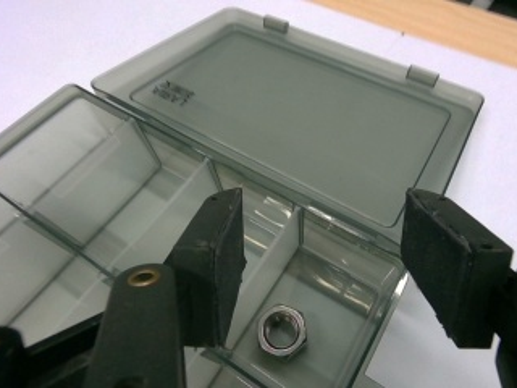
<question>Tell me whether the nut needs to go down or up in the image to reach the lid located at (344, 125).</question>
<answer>up</answer>
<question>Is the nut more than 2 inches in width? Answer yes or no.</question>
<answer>No.</answer>
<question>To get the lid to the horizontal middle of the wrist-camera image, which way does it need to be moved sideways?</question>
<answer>left</answer>
